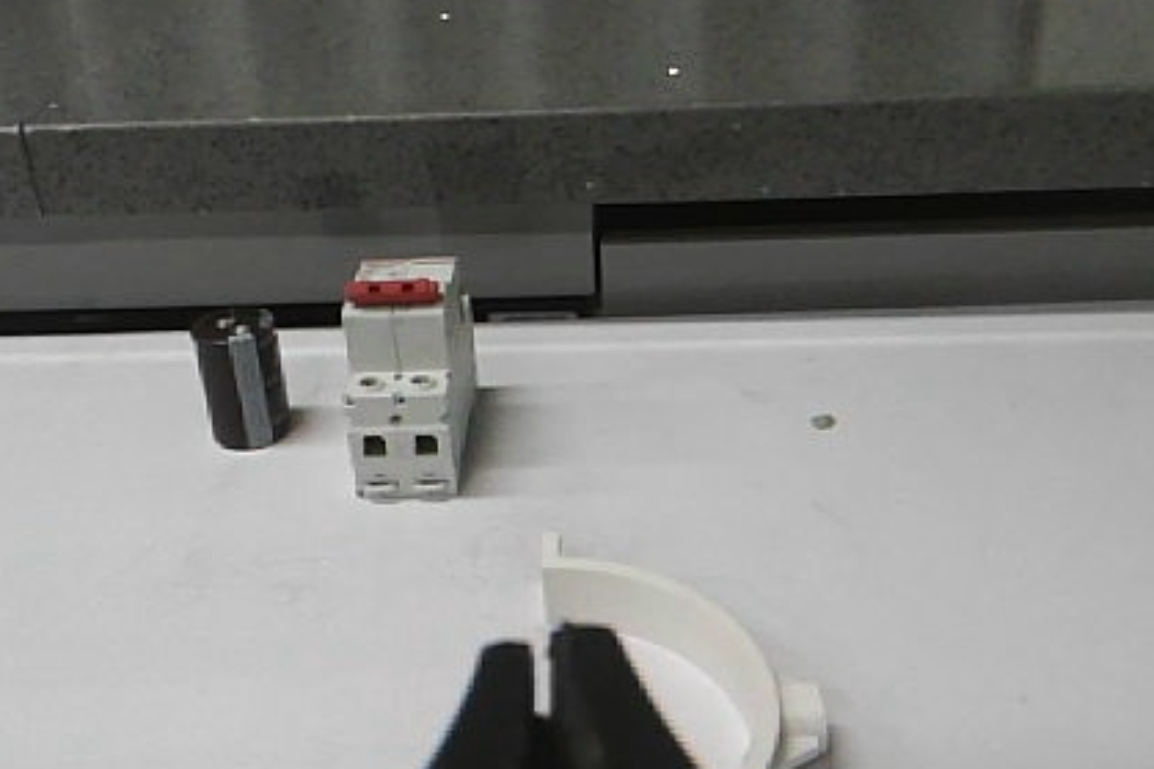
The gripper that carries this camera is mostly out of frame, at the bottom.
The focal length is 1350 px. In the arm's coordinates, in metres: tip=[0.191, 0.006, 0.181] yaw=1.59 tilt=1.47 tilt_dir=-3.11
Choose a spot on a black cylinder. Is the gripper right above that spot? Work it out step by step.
Black cylinder: at (240, 378)
Going straight down, the gripper lands: below the picture
Gap right in the picture ≈ -0.122 m
Gap up in the picture ≈ 0.348 m
Picture right, in the arm's axes = (cos(yaw), sin(yaw)) = (cos(1.59), sin(1.59)) = (-0.019, 1.000)
Picture up, in the arm's axes = (-sin(yaw), cos(yaw)) = (-1.000, -0.019)
Move = gap right · picture right + gap up · picture up = -0.122 · (-0.019, 1.000) + 0.348 · (-1.000, -0.019) = (-0.346, -0.129) m
Target = tip + move = (0.191, 0.006) + (-0.346, -0.129) = (-0.155, -0.123) m
Distance to move = √((-0.346)² + (-0.129)²) = 0.369 m
Lined up (within 0.02 m)? 0.369 ≥ 0.02, so no
